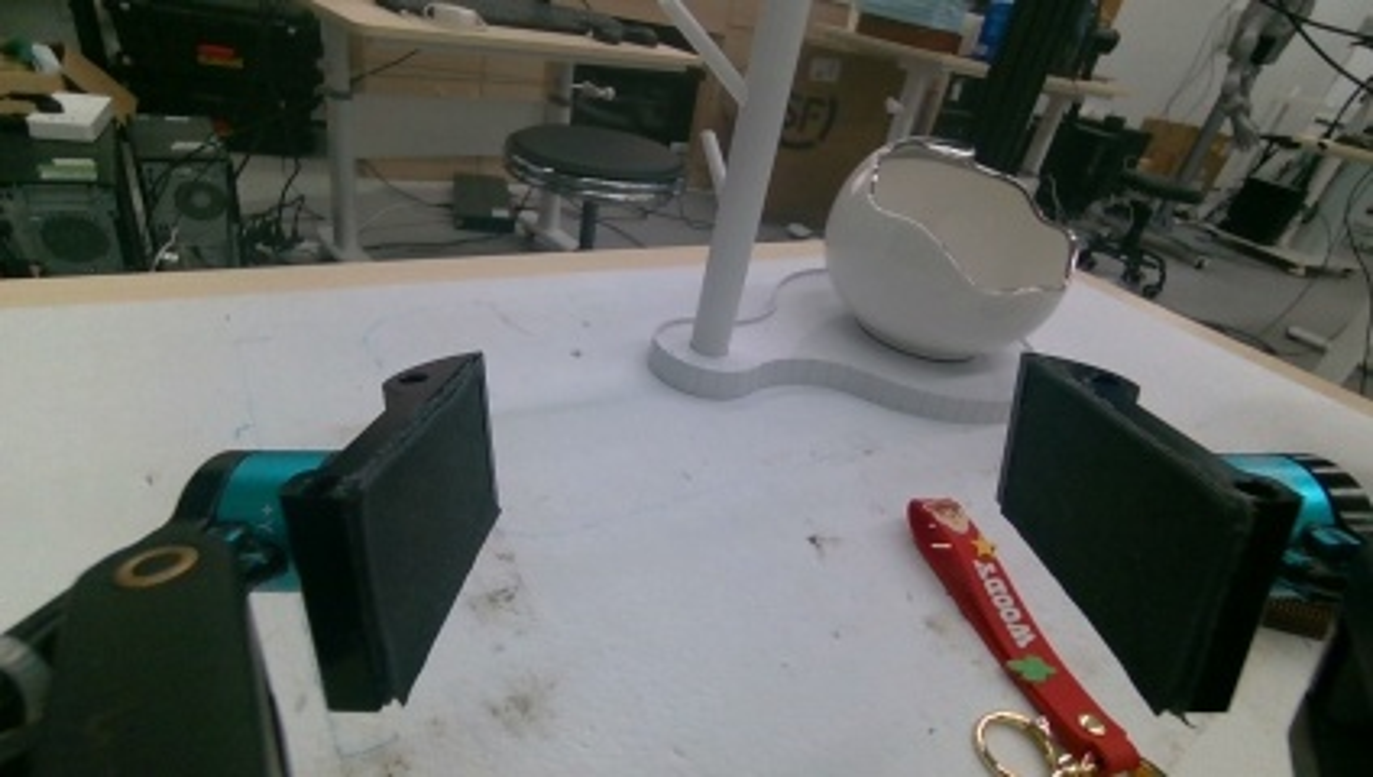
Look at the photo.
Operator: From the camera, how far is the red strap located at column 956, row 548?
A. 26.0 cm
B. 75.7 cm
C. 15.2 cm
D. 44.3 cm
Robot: A. 26.0 cm
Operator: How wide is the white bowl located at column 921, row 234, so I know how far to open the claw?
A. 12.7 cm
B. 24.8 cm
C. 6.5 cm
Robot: A. 12.7 cm
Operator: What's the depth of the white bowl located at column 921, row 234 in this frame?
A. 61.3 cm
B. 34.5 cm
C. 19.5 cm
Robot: B. 34.5 cm
